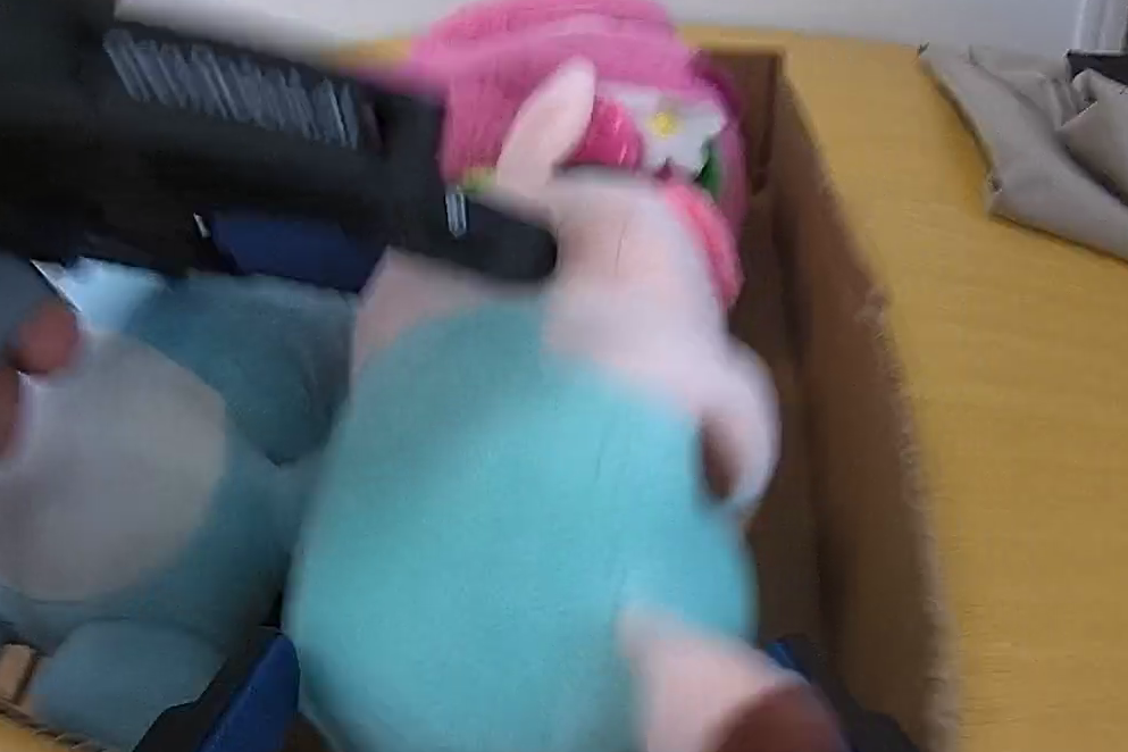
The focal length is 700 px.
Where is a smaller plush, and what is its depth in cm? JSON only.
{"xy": [523, 583], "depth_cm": 10.5}
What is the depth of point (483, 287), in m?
0.142
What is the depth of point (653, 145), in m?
0.182
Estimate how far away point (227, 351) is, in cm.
19.7
